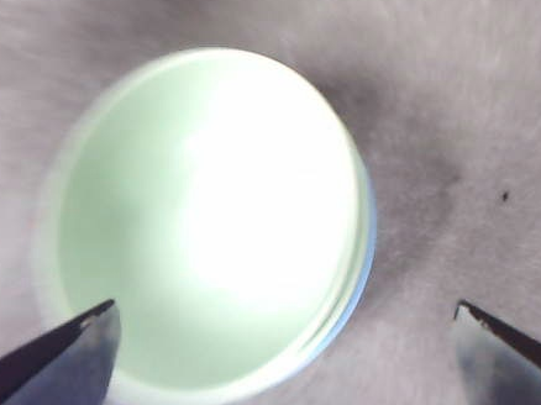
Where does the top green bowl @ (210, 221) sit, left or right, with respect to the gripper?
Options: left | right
left

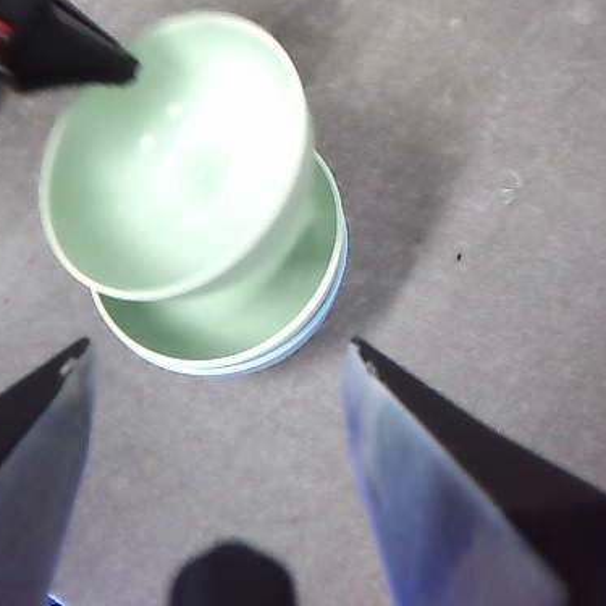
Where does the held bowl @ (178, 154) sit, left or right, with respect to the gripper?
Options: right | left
left

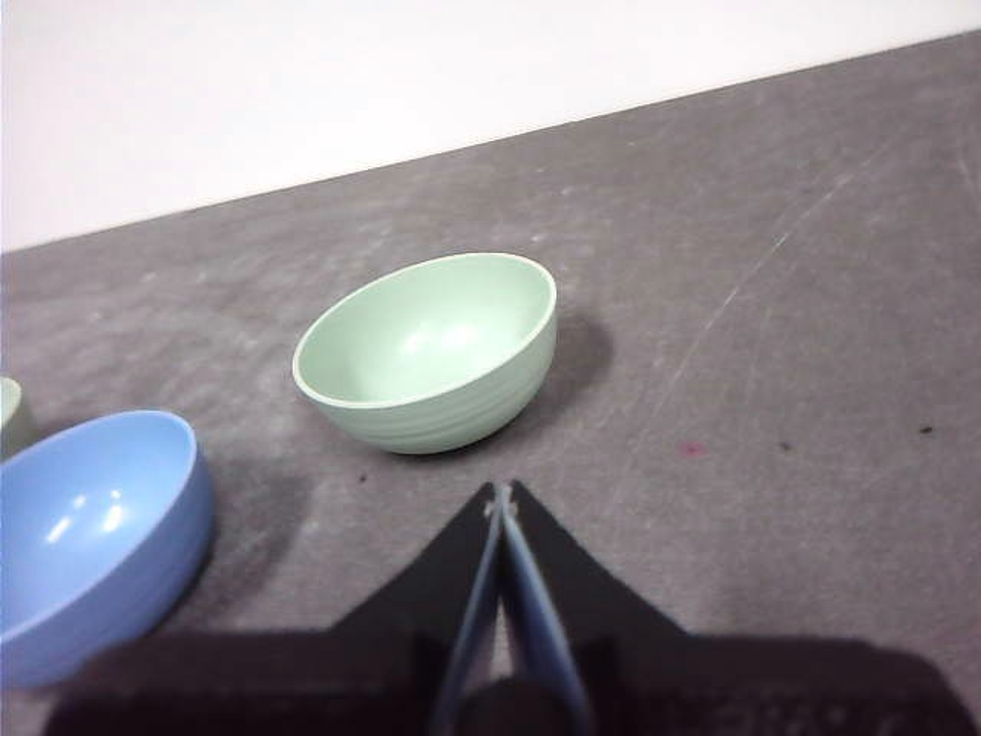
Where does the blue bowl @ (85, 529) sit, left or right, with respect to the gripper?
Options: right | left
left

